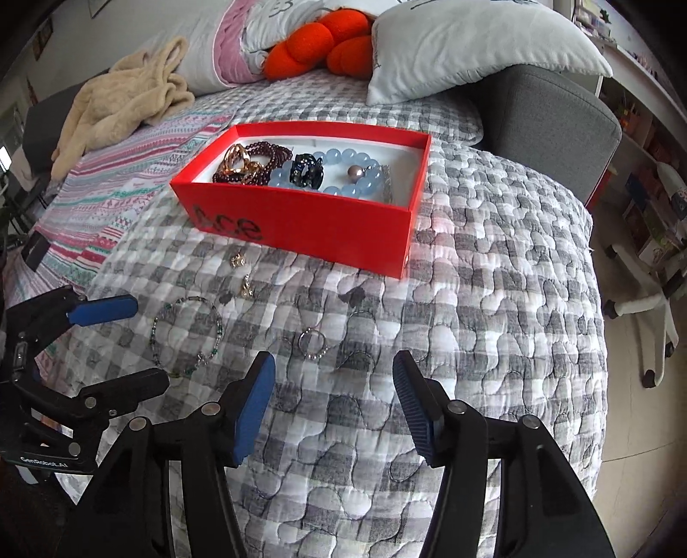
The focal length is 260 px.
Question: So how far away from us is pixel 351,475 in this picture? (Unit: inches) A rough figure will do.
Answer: 4

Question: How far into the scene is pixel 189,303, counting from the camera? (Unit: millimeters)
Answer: 171

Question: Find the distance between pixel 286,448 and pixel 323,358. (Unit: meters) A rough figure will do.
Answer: 0.05

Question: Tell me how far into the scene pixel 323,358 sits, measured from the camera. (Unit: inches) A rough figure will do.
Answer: 6

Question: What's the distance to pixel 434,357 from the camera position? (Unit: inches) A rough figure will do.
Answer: 5

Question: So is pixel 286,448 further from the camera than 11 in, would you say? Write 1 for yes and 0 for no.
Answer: 0

